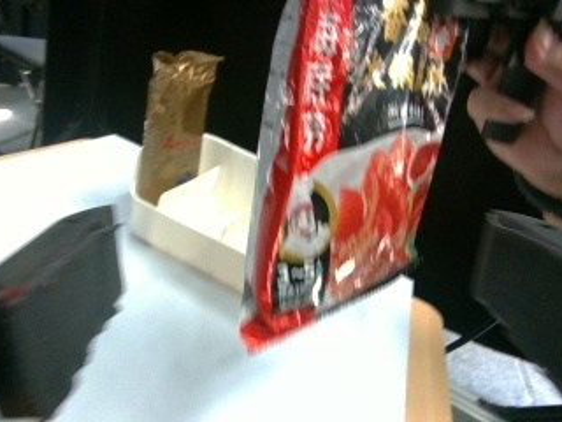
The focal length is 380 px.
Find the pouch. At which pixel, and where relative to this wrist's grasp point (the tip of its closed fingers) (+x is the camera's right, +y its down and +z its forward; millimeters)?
(348,167), offset (29, -29, 78)

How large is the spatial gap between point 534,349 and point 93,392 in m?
0.257

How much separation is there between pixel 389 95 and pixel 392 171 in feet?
0.134

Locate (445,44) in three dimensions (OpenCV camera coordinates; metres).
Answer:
(0.092, -0.093, 0.217)

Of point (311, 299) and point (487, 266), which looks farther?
point (311, 299)

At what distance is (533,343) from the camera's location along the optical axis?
0.246 feet

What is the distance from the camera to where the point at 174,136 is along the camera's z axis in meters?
0.378

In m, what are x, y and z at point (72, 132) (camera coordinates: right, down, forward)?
(-0.785, -0.295, 1.398)

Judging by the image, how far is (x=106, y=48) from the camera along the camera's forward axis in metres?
1.252

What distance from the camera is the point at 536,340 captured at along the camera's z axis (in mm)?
74

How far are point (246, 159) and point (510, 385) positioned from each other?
150.8 cm

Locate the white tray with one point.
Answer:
[194, 218]

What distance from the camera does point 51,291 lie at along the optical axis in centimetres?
6.1

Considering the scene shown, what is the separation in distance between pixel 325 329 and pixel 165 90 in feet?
0.901

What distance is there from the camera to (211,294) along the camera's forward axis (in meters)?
0.361

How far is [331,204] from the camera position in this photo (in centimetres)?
19.0

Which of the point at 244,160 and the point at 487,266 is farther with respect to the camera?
the point at 244,160

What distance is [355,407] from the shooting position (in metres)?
0.310
